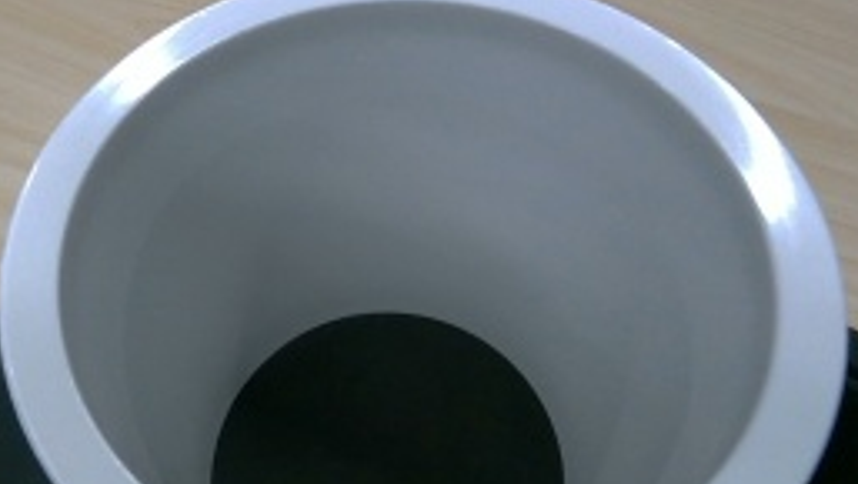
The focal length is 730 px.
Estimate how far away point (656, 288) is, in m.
0.088
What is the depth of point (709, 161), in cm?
7.7
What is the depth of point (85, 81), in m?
0.231
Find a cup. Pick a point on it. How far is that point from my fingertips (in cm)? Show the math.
Where the fingertips would meet: pixel (383, 325), depth ≈ 11.2 cm
Cup: pixel (408, 138), depth ≈ 10.0 cm
Forward = object depth - fingertip depth = 10.0 - 11.2 = -1.2 cm
Right of the fingertips ≈ 0.3 cm
Down from the fingertips ≈ -2.6 cm
Total distance = √(forward² + right² + down²) = √((-1.2)² + 0.3² + (-2.6)²) = 2.9 cm
